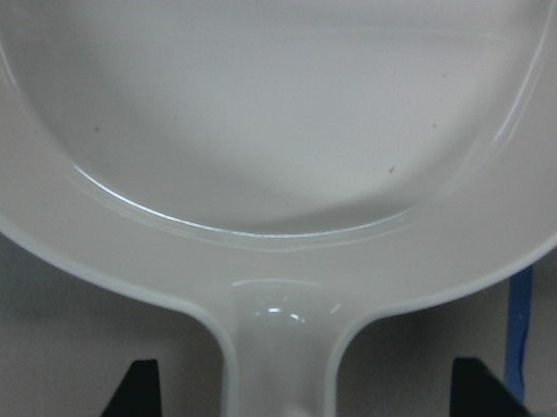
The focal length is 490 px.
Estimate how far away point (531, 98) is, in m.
0.19
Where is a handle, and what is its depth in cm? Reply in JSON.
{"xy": [286, 346], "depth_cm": 14.9}
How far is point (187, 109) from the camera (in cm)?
18.2
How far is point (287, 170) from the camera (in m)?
0.19
